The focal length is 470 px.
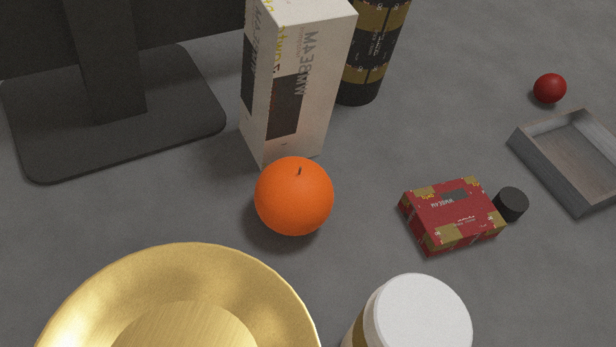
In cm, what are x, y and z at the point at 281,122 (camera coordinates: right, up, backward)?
(-2.7, 5.2, -47.7)

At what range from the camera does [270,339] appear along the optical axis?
0.41 meters

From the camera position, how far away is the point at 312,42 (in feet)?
1.34

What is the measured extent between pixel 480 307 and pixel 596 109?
40.4 cm

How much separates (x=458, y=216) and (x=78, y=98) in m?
0.44

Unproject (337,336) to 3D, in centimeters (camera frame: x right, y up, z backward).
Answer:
(2.7, -14.8, -43.1)

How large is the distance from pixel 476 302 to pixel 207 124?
348mm

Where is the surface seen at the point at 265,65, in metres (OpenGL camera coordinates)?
(-0.038, 0.098, -0.428)

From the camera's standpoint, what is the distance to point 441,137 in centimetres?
60.8

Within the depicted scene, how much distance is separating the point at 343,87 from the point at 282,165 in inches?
7.34

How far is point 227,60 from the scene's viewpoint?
63.4 cm

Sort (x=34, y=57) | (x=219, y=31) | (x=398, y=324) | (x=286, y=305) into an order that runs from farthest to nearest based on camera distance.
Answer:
1. (x=219, y=31)
2. (x=34, y=57)
3. (x=286, y=305)
4. (x=398, y=324)

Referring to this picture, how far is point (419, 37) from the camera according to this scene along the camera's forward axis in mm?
734

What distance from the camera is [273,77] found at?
1.383 feet

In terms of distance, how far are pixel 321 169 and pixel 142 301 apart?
0.20 meters

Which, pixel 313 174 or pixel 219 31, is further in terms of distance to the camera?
pixel 219 31

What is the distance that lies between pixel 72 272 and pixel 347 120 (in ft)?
1.16

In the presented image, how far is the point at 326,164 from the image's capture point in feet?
1.81

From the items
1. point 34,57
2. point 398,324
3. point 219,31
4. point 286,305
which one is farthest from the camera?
point 219,31

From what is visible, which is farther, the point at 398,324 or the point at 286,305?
the point at 286,305

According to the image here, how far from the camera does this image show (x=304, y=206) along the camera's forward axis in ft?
1.43

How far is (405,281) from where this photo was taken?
348 millimetres

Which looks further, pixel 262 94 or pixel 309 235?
pixel 309 235
